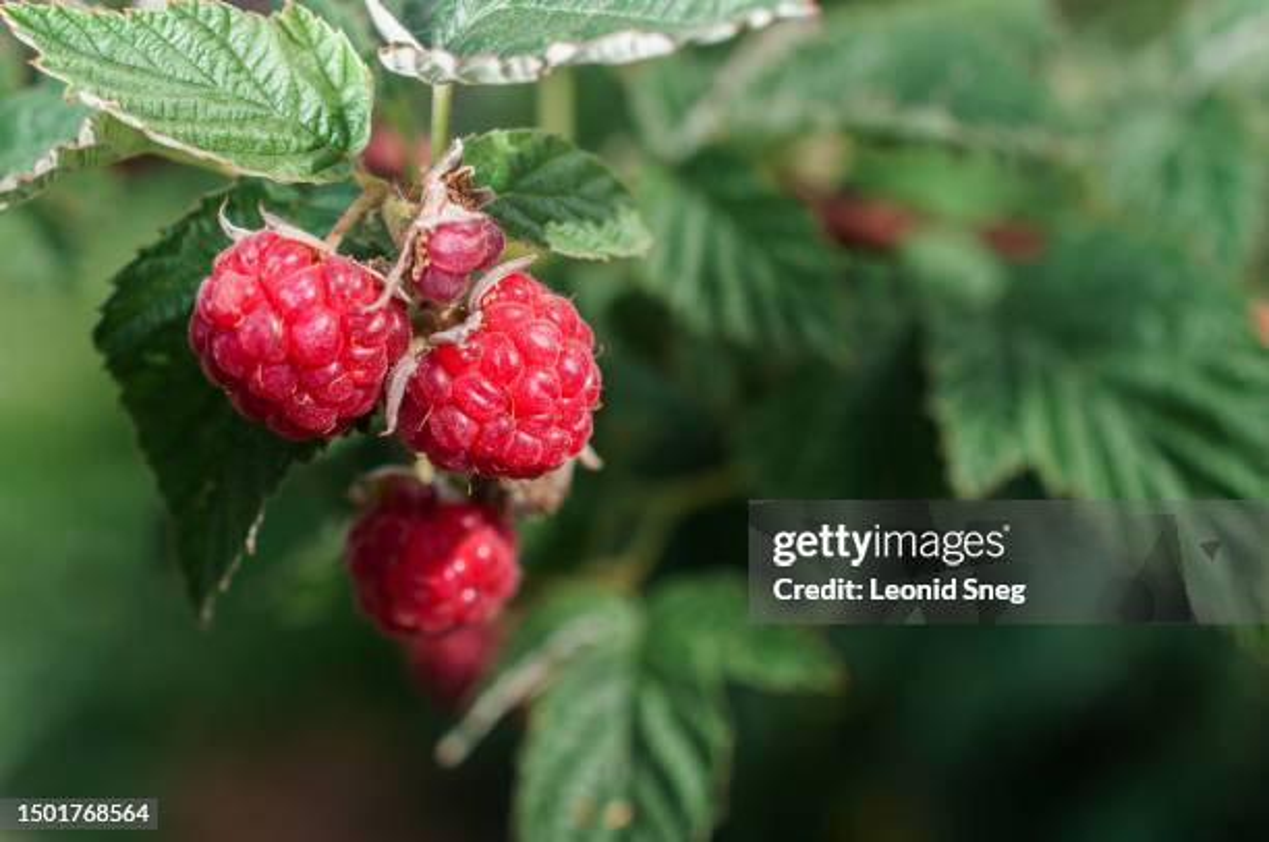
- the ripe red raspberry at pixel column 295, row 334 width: 0.7 inches.
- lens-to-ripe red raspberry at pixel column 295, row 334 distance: 7.8 inches.
